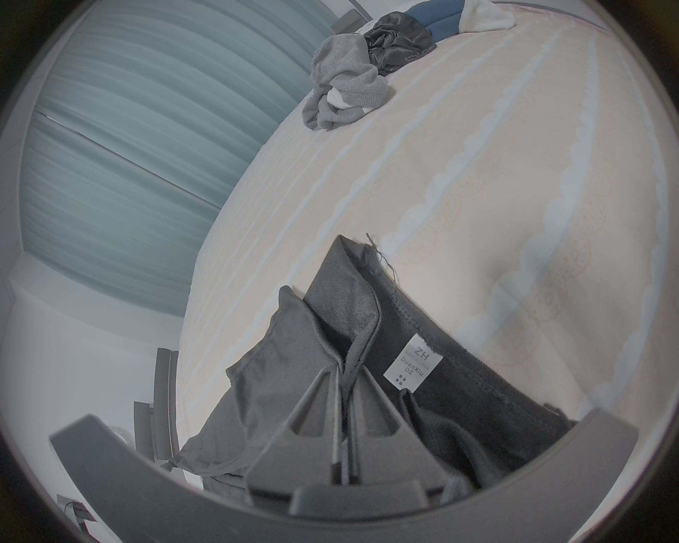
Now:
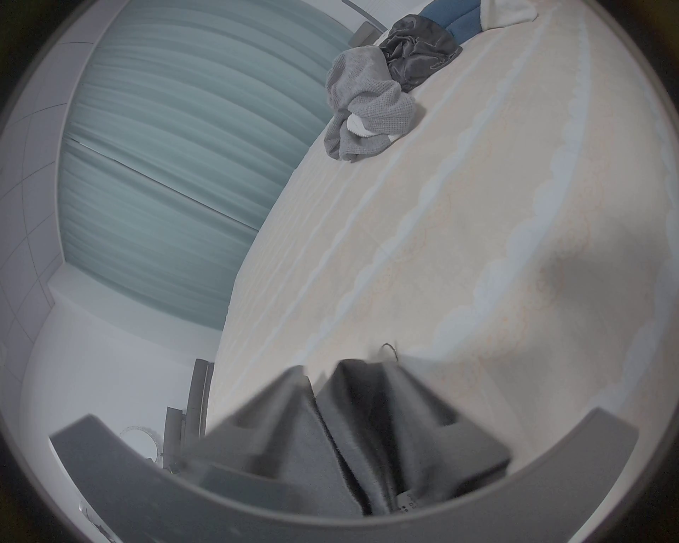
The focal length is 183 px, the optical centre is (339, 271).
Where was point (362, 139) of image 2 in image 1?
[339, 110]
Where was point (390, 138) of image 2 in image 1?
[364, 110]
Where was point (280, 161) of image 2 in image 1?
[250, 137]
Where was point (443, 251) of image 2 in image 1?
[403, 176]
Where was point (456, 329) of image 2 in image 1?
[415, 217]
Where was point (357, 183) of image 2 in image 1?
[333, 145]
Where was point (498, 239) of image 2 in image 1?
[440, 164]
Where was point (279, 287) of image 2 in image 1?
[255, 241]
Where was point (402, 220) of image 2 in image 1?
[372, 163]
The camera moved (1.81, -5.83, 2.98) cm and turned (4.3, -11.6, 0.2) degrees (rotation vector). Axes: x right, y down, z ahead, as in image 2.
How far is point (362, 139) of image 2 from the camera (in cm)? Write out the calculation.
In image 1: (339, 110)
Lens distortion: too large to triangulate
Depth ≈ 23.1 cm
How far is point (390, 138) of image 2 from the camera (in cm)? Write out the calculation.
In image 1: (364, 110)
Lens distortion: too large to triangulate
Depth ≈ 19.1 cm
